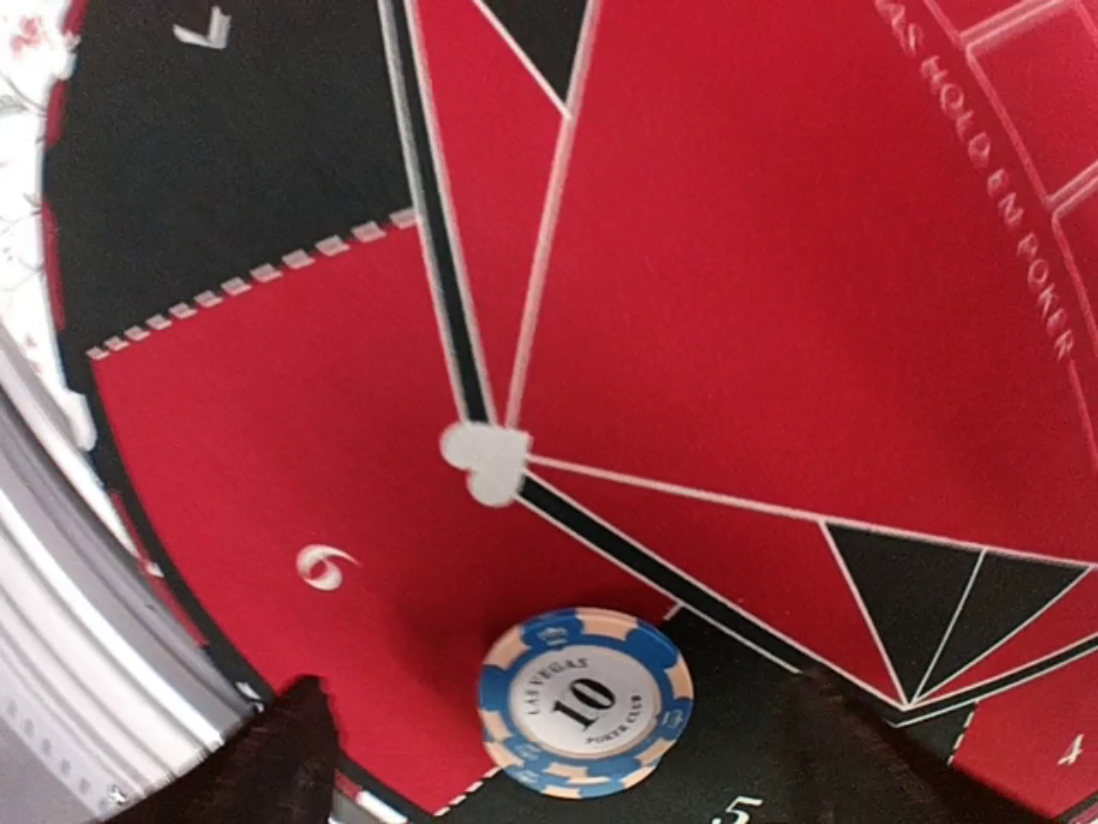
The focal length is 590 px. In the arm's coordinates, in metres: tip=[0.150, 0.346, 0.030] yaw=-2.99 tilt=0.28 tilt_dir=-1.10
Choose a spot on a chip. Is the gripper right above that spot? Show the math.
Chip: pixel (585, 685)
Spot straight below the gripper: (562, 689)
Error right in the image ≈ 0.005 m
Error up in the image ≈ 0.000 m
Image right, in the arm's axes = (cos(yaw), sin(yaw)) = (cos(-2.99), sin(-2.99)) = (-0.989, -0.151)
Image up, in the arm's axes = (-sin(yaw), cos(yaw)) = (0.151, -0.989)
Move = error right × image right + error up × image up = 0.005 × (-0.989, -0.151) + 0.000 × (0.151, -0.989) = (-0.005, -0.001) m
New position = tip + move = (0.150, 0.346) + (-0.005, -0.001) = (0.145, 0.345) m
Length of the move = √((-0.005)² + (-0.001)²) = 0.005 m
Lined up (within 0.02 m)? 0.005 < 0.02, so yes
